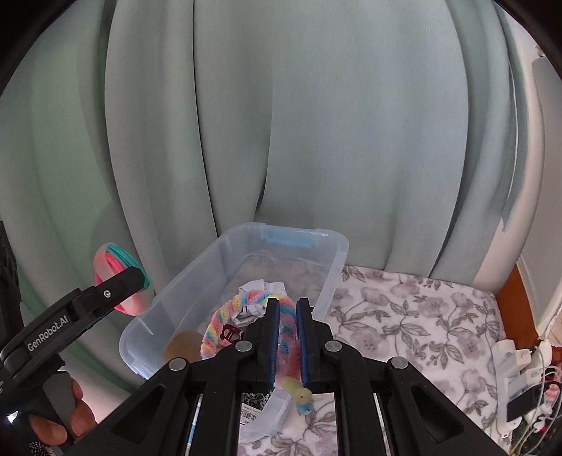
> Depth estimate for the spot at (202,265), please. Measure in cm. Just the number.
31.4
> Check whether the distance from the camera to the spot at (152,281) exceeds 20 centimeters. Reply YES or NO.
YES.
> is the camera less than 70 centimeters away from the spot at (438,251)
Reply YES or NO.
YES.
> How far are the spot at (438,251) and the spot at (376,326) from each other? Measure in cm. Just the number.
19.4
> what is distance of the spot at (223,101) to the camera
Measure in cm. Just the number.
30.4
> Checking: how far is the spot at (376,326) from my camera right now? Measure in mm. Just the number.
349
